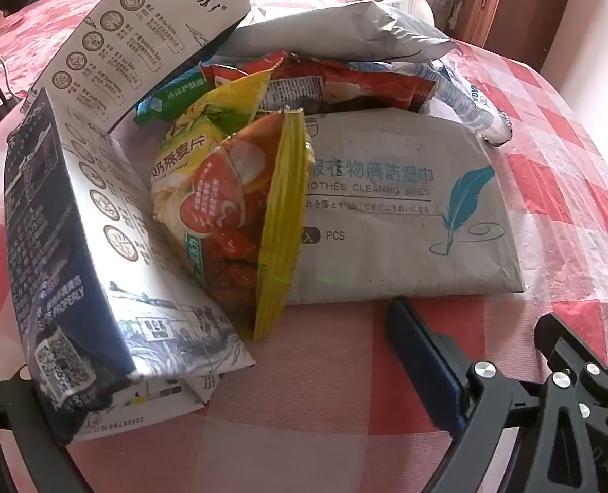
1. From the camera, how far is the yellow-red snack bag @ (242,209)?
That's 7 cm.
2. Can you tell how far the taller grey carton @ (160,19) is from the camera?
Approximately 9 cm.
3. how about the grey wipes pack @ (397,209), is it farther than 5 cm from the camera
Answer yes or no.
yes
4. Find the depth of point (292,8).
Somewhere near 54 cm.
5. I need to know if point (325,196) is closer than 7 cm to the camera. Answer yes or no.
no
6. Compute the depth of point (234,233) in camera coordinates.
Its depth is about 8 cm.
